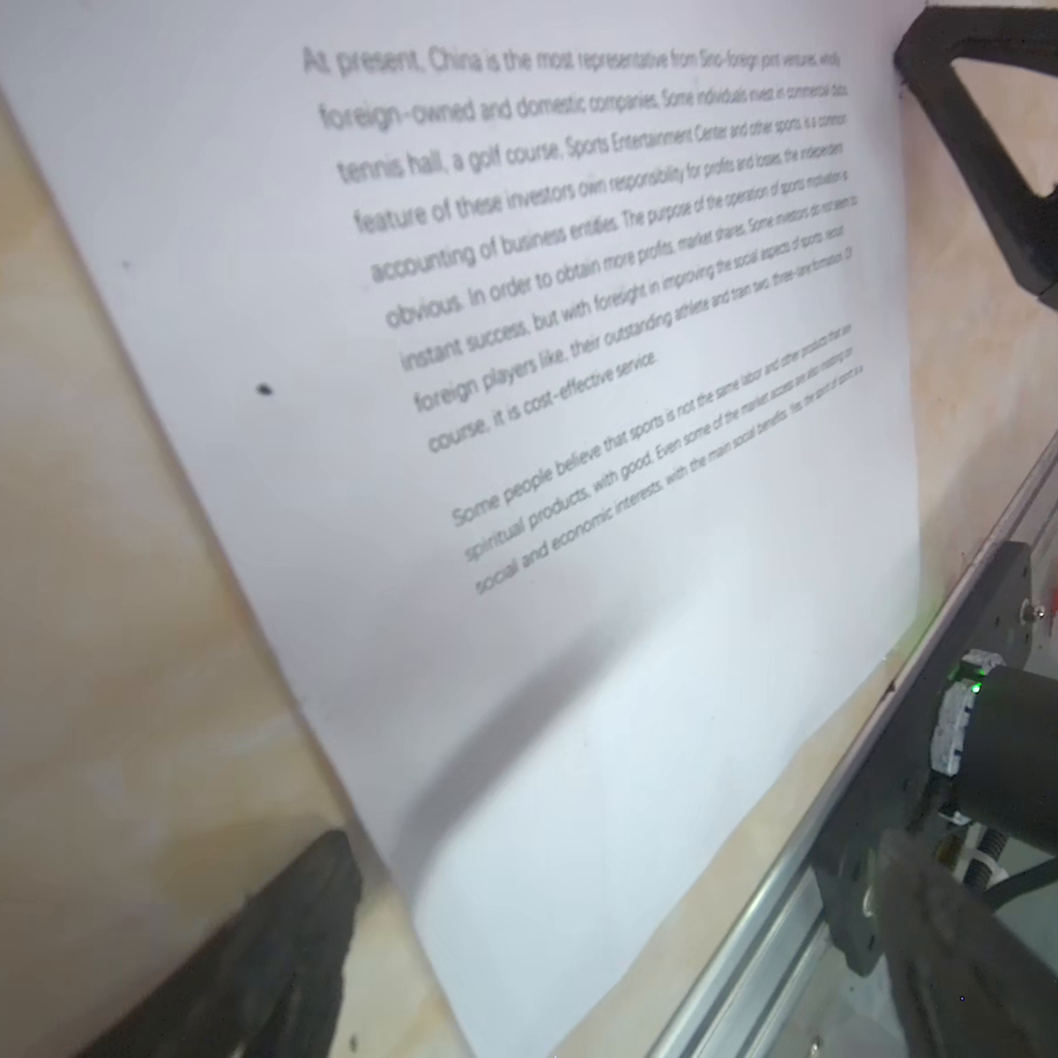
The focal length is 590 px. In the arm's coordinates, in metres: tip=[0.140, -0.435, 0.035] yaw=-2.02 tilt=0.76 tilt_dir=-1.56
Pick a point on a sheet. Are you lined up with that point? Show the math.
Sheet: pixel (497, 258)
Spot straight below the gripper: (501, 787)
Gap right in the image ≈ 0.001 m
Gap up in the image ≈ 0.092 m
Image right, in the arm's axes = (cos(yaw), sin(yaw)) = (cos(-2.02), sin(-2.02)) = (-0.434, -0.901)
Image up, in the arm's axes = (-sin(yaw), cos(yaw)) = (0.901, -0.434)
Move = gap right * image right + gap up * image up = 0.001 * (-0.434, -0.901) + 0.092 * (0.901, -0.434) = (0.082, -0.041) m
New position = tip + move = (0.140, -0.435) + (0.082, -0.041) = (0.222, -0.476) m
Length of the move = sqrt(0.082^2 + (-0.041)^2) = 0.092 m
Lined up (within 0.02 m)? 0.092 >= 0.02, so no
